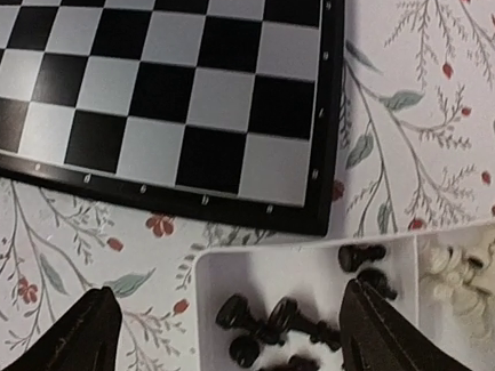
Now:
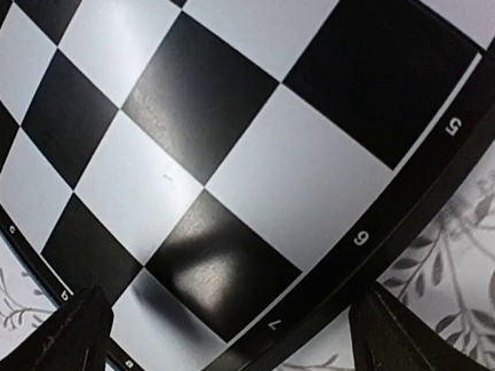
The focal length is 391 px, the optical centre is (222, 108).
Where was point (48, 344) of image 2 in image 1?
on the gripper
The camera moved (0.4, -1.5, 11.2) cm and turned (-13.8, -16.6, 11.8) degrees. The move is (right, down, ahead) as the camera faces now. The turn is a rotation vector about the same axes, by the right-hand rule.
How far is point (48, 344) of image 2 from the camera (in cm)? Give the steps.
In image 1: it moves with the camera, so can't triangulate
Depth by eye ≈ 6.5 cm
